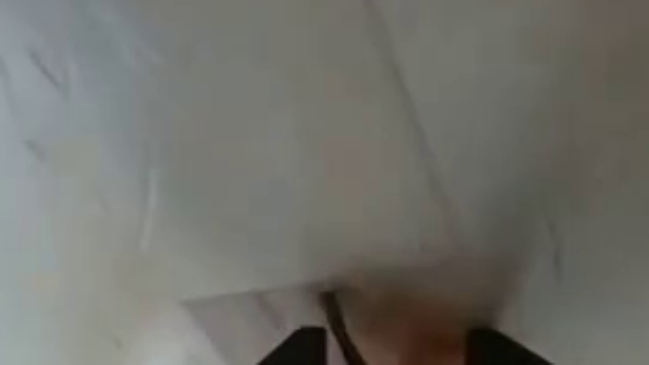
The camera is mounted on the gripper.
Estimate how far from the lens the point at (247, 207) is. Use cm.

9.6cm

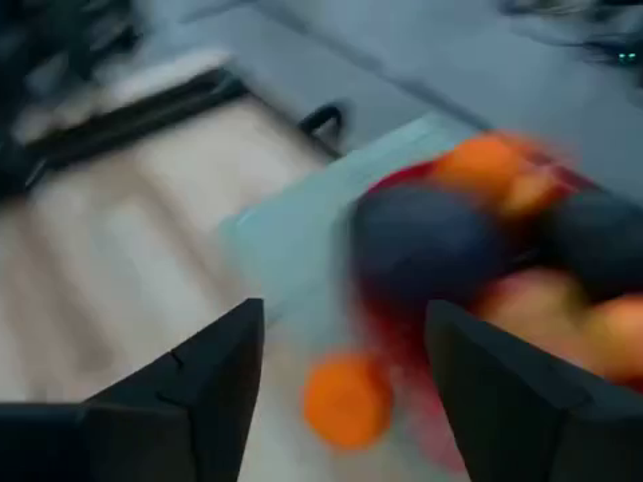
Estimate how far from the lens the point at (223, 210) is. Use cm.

50.5cm

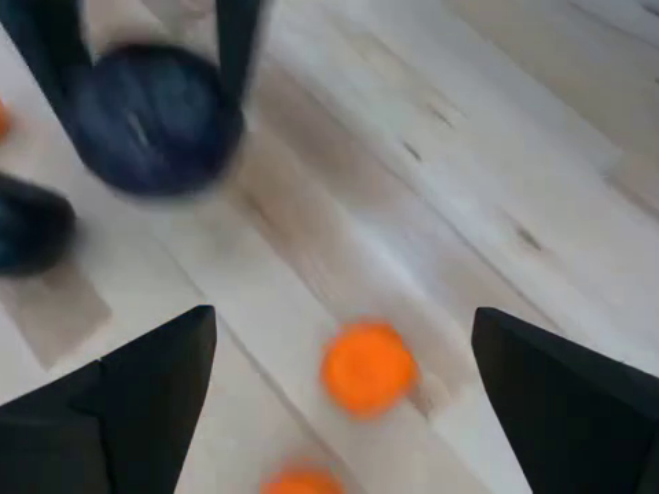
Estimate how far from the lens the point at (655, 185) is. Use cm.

23.9cm

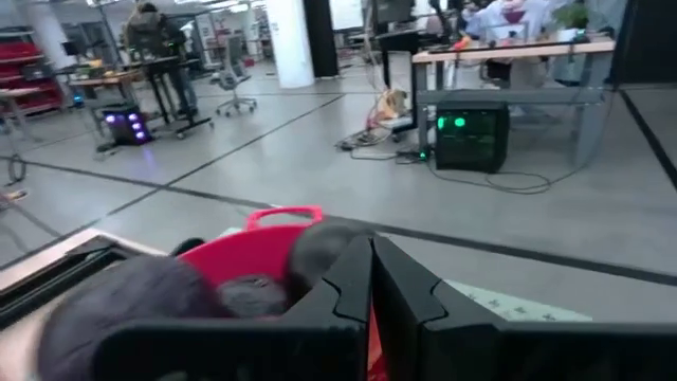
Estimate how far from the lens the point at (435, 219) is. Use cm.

211.3cm

